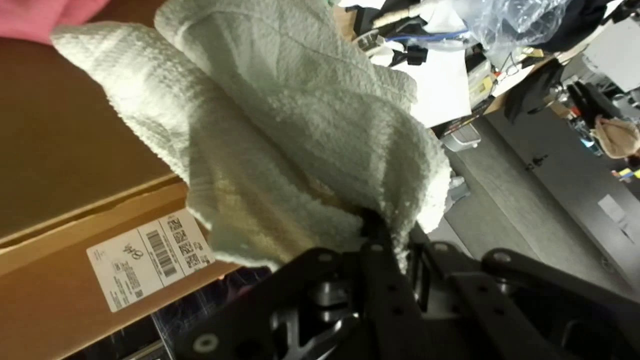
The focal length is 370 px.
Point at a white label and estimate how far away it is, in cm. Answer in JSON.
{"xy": [149, 260], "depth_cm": 53.3}
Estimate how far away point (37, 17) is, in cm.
25.8
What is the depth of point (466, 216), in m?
3.153
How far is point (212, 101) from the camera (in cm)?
15.7
